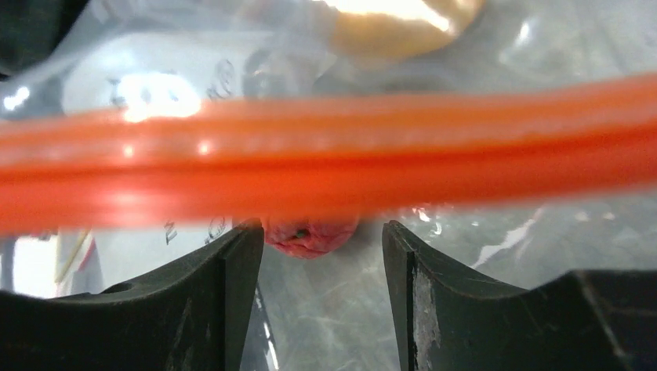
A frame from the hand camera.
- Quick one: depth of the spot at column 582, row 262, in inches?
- approx. 4.9in
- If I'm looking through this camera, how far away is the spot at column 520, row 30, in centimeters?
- approx. 15.9cm
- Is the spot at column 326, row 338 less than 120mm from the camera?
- no
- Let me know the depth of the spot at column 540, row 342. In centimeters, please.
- approx. 4.1cm
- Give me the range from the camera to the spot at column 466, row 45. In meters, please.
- approx. 0.178m
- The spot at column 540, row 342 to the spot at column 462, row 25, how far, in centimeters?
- approx. 18.2cm
